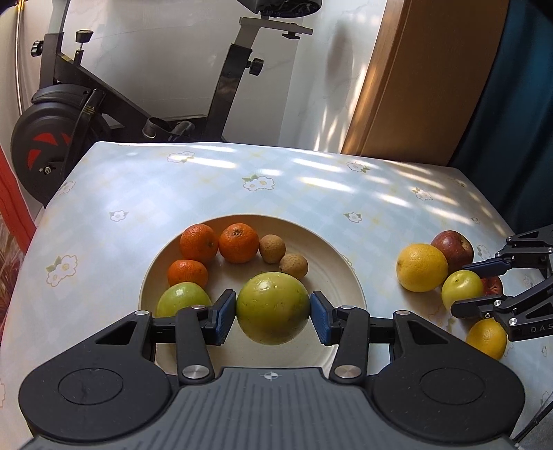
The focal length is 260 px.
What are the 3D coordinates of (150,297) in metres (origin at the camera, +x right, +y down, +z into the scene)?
(-0.103, 0.054, 0.192)

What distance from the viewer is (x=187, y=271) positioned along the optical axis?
20.4cm

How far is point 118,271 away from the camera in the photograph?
8.88 inches

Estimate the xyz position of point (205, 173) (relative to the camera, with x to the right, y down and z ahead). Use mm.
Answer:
(-98, -87, 357)

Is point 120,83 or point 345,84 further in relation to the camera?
point 120,83

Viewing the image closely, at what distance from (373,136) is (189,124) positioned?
0.41 meters

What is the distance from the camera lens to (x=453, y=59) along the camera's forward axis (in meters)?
0.35

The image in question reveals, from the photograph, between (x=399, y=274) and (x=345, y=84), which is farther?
(x=345, y=84)

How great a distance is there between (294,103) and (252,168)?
667 mm

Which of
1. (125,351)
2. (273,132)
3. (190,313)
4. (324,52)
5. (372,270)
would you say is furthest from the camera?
(273,132)

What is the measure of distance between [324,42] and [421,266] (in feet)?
2.36

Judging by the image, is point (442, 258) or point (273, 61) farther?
point (273, 61)

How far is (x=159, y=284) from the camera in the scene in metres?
0.21

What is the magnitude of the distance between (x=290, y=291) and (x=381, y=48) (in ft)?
1.65

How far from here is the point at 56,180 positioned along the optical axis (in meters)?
0.65

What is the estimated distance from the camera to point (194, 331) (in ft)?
0.27

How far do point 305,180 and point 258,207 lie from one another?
103mm

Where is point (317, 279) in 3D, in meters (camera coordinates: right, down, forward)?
(0.045, 0.046, 0.255)

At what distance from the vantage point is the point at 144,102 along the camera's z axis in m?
0.85

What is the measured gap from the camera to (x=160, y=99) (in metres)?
0.86

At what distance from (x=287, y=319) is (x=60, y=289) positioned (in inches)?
9.37

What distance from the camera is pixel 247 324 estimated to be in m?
0.13

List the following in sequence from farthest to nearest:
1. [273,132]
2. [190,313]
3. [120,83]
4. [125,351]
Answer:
1. [273,132]
2. [120,83]
3. [190,313]
4. [125,351]
